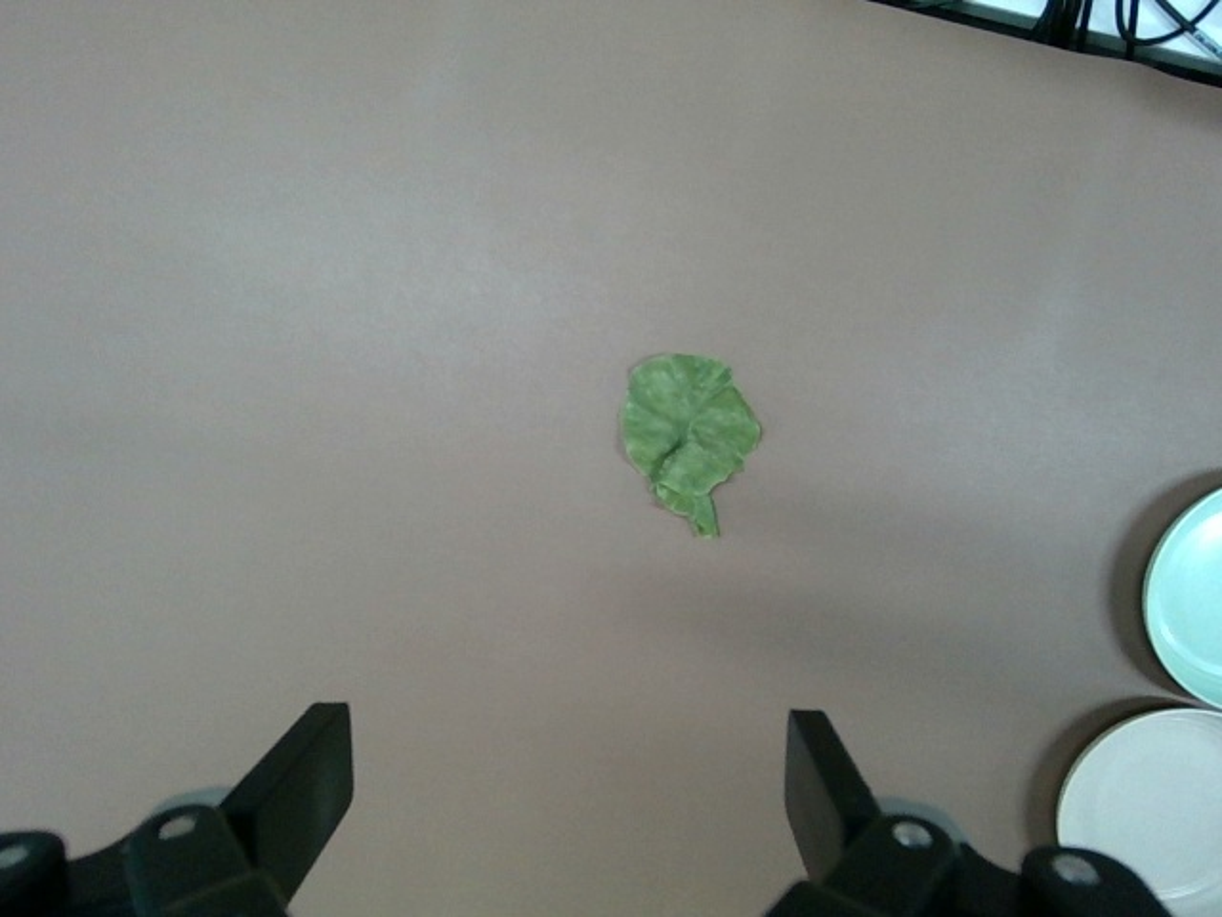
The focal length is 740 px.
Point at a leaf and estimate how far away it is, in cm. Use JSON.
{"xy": [690, 428], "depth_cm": 59.9}
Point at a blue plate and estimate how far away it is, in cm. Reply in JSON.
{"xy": [1186, 564], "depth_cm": 60.2}
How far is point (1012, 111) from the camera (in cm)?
57.7
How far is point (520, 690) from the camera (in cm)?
62.8
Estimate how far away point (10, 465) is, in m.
0.614
